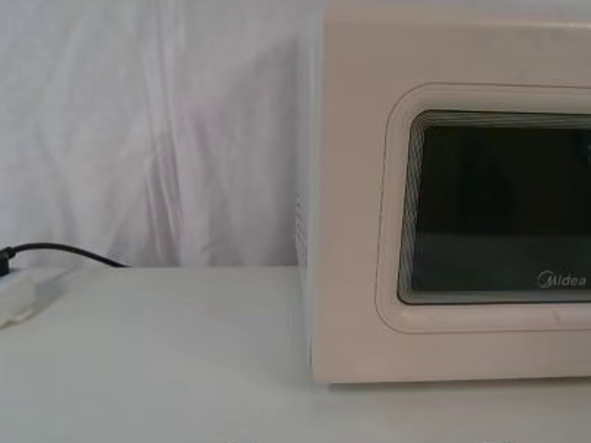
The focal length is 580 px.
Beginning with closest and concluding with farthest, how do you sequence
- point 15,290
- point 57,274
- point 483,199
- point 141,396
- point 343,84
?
point 343,84
point 483,199
point 141,396
point 15,290
point 57,274

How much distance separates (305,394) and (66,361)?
187mm

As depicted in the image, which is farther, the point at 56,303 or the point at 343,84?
the point at 56,303

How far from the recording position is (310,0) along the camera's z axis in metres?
0.619

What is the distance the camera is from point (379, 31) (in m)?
0.311

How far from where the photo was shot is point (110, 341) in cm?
47.4

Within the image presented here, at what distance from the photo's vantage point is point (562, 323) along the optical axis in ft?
1.237

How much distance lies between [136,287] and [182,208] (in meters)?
0.130

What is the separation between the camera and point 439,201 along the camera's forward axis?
0.351 metres

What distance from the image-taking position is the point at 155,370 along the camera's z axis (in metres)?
0.430

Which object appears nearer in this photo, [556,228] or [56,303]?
[556,228]

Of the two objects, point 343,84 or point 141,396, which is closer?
point 343,84

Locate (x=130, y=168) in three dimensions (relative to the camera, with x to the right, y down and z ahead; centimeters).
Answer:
(-18.1, -5.7, 66.1)

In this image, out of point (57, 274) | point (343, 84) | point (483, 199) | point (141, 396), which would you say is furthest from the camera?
point (57, 274)

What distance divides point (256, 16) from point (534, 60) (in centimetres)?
36.8

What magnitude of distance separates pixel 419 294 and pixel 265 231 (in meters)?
0.342

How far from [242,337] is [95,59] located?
0.343 meters

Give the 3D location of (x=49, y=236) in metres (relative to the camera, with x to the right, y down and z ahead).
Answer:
(-0.279, 0.018, 0.678)

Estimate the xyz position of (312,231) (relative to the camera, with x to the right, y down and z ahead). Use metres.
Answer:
(0.011, 0.007, 0.361)

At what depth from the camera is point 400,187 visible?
34.2 cm

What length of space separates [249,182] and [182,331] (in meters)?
0.233

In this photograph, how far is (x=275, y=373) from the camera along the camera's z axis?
422mm

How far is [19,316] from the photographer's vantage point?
0.515 m
